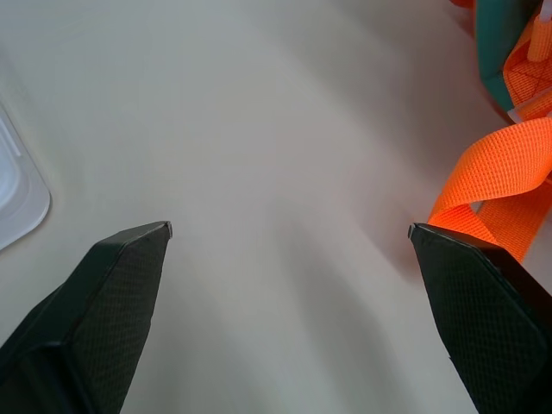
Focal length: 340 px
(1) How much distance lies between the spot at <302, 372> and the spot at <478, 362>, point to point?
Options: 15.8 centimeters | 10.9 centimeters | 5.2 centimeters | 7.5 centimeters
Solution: 7.5 centimeters
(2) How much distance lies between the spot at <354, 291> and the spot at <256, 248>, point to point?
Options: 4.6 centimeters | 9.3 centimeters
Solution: 4.6 centimeters
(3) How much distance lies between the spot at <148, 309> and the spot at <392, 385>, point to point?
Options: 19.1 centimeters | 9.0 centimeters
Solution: 9.0 centimeters
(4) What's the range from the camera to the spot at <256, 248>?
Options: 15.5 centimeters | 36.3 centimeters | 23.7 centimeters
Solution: 15.5 centimeters
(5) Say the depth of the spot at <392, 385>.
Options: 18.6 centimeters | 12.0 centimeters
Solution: 12.0 centimeters
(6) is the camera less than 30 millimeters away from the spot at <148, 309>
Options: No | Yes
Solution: No
